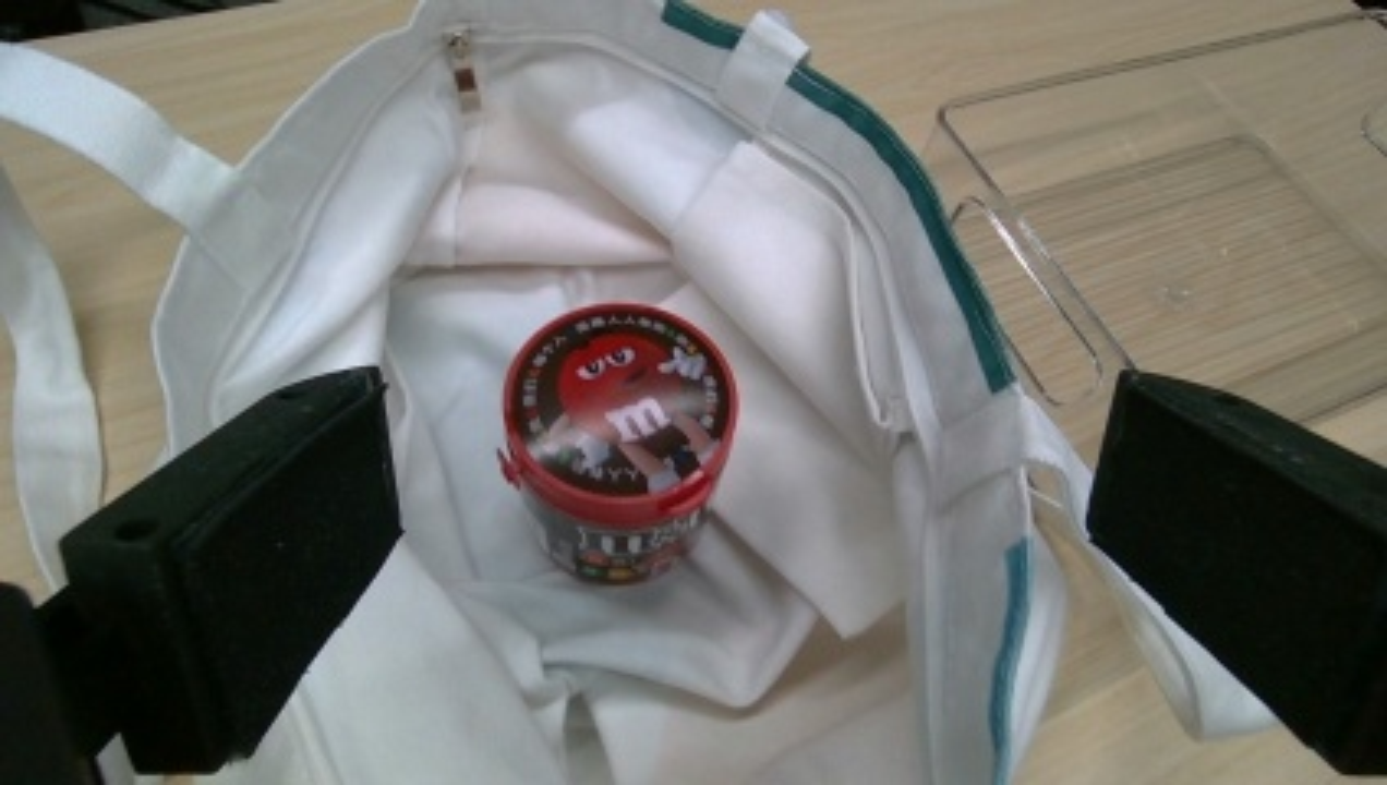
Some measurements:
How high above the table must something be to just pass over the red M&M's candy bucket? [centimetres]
9 cm.

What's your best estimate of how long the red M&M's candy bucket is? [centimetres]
9 cm.

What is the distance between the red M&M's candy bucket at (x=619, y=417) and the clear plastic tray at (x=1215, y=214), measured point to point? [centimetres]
36 cm.

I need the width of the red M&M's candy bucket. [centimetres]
6 cm.

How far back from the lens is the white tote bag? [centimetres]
23 cm.

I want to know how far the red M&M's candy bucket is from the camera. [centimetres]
19 cm.

